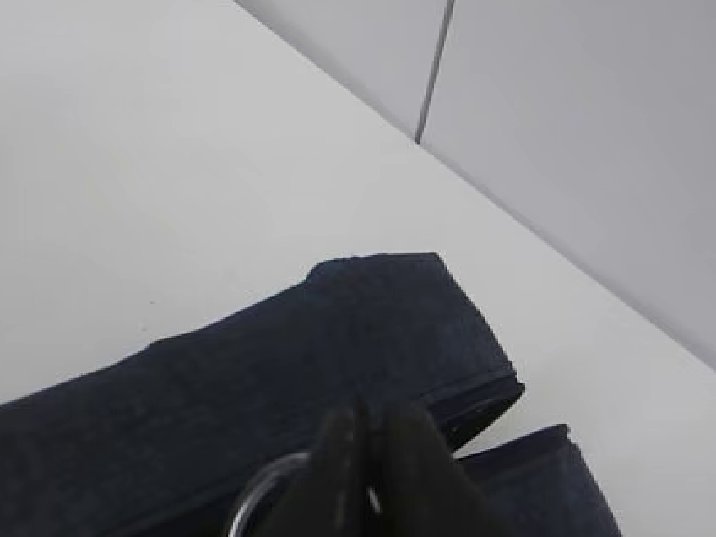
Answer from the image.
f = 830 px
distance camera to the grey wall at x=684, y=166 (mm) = 436
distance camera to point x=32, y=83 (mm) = 580
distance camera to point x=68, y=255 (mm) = 474
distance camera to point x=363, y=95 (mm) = 618
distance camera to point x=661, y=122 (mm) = 436
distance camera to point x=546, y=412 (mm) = 435
